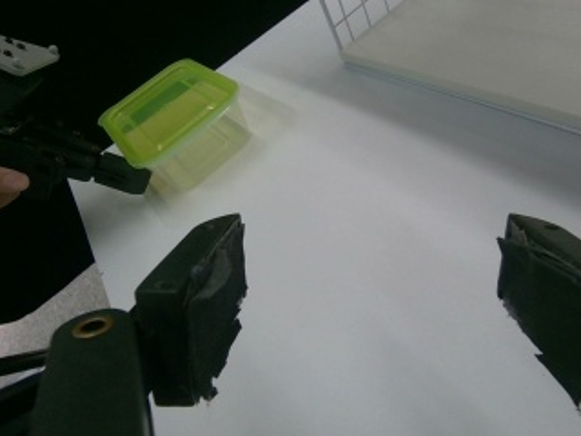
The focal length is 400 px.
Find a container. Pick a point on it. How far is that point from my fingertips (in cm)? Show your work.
Where the fingertips would meet: at (369, 248), depth: about 11.2 cm
Container: at (171, 108), depth: about 38.2 cm
Ahead = object depth - fingertip depth = 38.2 - 11.2 = 27.0 cm
Right of the fingertips: about -17.1 cm
Down from the fingertips: about -11.6 cm
Straight-line distance = sqrt(ahead^2 + right^2 + down^2) = sqrt(27.0^2 + (-17.1)^2 + (-11.6)^2) = 34.0 cm
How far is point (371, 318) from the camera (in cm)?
21.1
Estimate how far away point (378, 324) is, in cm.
20.8
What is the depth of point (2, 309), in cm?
124.0
